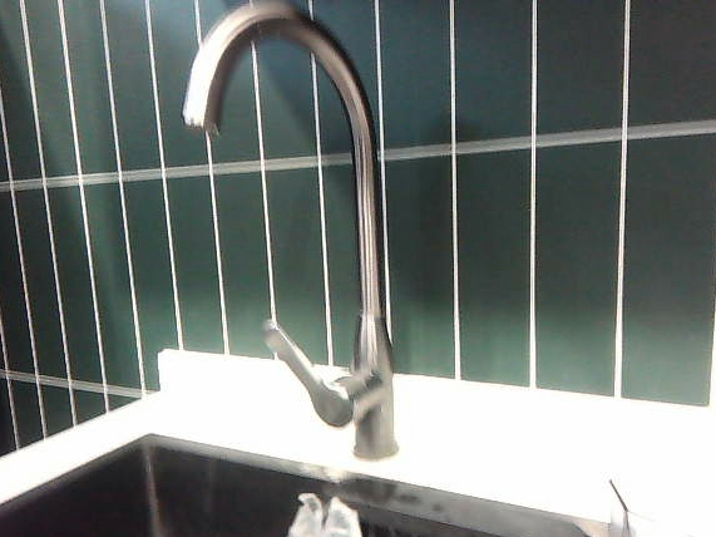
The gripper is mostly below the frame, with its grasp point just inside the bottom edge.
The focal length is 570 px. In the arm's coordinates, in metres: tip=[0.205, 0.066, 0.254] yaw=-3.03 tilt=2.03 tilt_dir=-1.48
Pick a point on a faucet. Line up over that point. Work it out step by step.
Faucet: pixel (368, 250)
Where the gripper would land: below the image
Offset right in the image ~ -0.005 m
Offset up in the image ~ 0.433 m
Image right, in the arm's axes = (cos(yaw), sin(yaw)) = (cos(-3.03), sin(-3.03)) = (-0.994, -0.111)
Image up, in the arm's axes = (-sin(yaw), cos(yaw)) = (0.111, -0.994)
Move = offset right * image right + offset up * image up = -0.005 * (-0.994, -0.111) + 0.433 * (0.111, -0.994) = (0.053, -0.430) m
Goal = tip + move = (0.205, 0.066) + (0.053, -0.430) = (0.258, -0.364) m
Distance to move = sqrt(0.053**2 + (-0.430)**2) = 0.433 m
Already lined up (within 0.02 m)? 0.433 >= 0.02, so no
